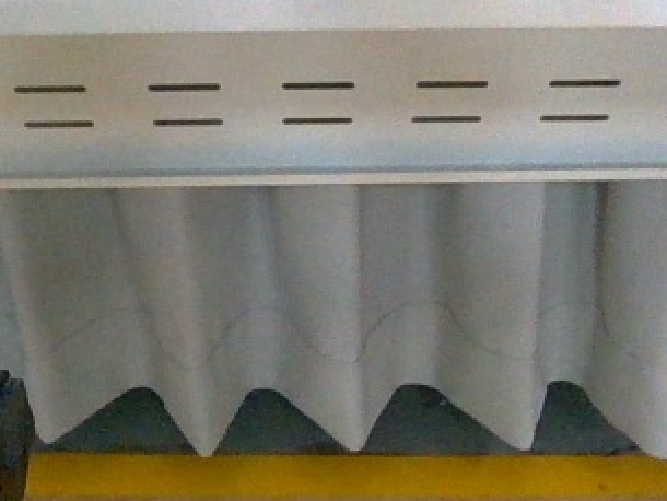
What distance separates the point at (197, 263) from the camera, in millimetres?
736 mm.
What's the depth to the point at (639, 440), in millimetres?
739 mm.
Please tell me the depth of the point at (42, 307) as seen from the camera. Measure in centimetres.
75 cm.
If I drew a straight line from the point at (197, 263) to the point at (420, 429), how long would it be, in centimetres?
25 cm.
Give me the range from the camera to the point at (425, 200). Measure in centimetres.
75 cm.
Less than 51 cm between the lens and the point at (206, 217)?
No.
